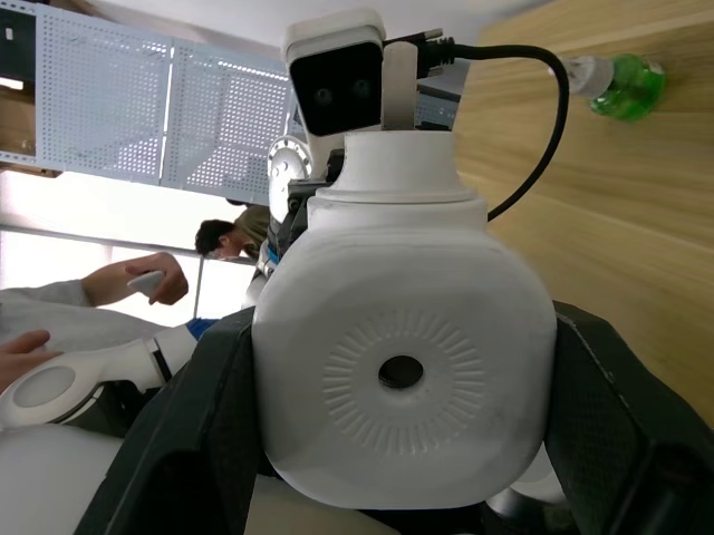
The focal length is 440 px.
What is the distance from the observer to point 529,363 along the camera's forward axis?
79 millimetres

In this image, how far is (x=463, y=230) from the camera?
80mm

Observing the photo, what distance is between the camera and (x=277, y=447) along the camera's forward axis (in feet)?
0.276

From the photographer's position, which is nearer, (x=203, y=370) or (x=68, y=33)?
(x=203, y=370)

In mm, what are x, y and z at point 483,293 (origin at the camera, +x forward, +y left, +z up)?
(76, -22, -5)

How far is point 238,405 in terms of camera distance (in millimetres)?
73

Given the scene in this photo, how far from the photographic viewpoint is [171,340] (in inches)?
13.98

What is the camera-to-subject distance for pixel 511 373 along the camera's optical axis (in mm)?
80

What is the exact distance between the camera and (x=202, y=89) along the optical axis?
1316mm

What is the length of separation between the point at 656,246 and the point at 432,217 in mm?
336

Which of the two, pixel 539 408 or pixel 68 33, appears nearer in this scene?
pixel 539 408

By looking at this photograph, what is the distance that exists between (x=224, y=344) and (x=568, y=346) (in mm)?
62

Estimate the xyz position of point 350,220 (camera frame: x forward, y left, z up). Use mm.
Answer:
(81, 1, 9)

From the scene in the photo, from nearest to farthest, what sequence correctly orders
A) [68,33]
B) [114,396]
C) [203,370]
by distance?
1. [203,370]
2. [114,396]
3. [68,33]

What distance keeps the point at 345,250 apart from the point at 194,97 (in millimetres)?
1431

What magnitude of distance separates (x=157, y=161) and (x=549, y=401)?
1.469 m

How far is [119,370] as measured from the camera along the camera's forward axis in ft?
1.049

